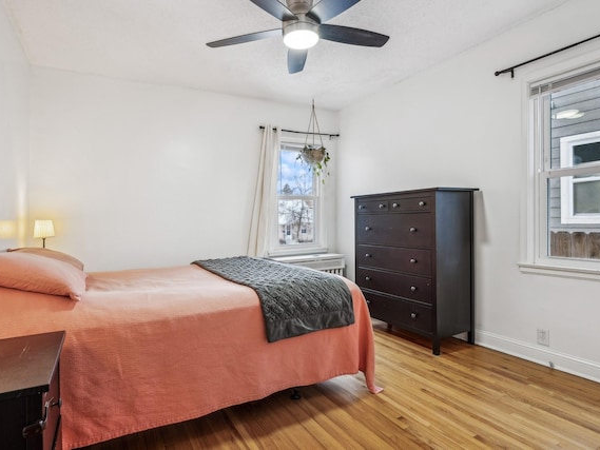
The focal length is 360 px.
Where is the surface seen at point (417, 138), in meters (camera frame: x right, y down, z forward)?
(1.23, -0.91, 3.75)

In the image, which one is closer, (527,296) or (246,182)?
(527,296)

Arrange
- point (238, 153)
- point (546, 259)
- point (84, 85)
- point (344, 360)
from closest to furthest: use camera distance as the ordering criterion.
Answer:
point (344, 360)
point (546, 259)
point (84, 85)
point (238, 153)

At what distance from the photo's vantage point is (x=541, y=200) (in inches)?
108

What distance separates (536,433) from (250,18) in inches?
123

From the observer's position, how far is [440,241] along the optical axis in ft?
9.50

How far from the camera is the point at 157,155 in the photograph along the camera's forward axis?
3.91 m

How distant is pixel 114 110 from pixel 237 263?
6.92 ft

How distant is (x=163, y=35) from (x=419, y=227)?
8.51ft

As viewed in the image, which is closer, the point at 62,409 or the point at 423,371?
the point at 62,409

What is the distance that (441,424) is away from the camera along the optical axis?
1.92 metres

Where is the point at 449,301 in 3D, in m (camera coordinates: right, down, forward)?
(1.25, 0.64, 2.98)

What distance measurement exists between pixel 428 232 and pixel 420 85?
1694mm

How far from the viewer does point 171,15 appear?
2.60 m

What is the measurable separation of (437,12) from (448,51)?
28.2 inches

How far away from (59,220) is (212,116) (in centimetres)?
190

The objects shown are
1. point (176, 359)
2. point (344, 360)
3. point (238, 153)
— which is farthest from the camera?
point (238, 153)

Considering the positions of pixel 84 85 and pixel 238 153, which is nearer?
pixel 84 85

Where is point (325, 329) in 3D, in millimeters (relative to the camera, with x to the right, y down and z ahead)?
(156, 638, 2192)

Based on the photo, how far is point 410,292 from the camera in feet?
10.2

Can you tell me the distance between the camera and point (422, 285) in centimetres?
300

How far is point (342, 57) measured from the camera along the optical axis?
3.32 metres

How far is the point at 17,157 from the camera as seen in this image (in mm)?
2913
